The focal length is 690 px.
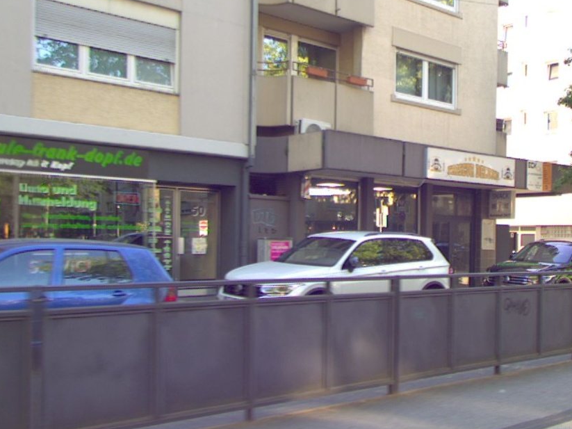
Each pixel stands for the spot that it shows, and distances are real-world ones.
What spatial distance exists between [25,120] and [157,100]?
8.80 ft

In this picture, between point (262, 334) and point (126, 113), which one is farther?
point (126, 113)

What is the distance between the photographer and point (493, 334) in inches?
251

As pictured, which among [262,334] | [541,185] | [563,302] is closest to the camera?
[262,334]

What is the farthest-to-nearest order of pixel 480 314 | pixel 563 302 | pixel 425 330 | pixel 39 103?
pixel 39 103, pixel 563 302, pixel 480 314, pixel 425 330

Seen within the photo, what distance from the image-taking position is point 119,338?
4.19 m

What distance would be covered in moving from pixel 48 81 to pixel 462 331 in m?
9.67

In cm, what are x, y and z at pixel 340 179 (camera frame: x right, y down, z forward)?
(148, -89, 1844)

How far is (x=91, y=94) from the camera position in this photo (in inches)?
530

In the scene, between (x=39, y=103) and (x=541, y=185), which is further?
(x=541, y=185)

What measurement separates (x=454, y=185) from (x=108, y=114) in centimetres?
1033

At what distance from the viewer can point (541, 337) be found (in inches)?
268

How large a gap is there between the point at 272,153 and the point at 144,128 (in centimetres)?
314

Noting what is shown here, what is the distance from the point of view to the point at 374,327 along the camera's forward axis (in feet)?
18.0

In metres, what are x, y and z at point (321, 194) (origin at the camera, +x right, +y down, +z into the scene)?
(1.24, -0.66, 23.62)

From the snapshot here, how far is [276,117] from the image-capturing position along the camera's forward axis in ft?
52.2

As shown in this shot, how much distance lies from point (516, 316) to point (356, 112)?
10.9m

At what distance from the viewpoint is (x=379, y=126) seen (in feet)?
58.3

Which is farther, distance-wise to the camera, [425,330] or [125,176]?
[125,176]

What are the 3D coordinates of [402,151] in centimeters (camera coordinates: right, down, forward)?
(272, -140, 1585)

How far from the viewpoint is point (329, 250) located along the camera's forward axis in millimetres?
10945

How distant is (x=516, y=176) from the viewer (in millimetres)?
18190

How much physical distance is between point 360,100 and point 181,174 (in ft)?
16.6
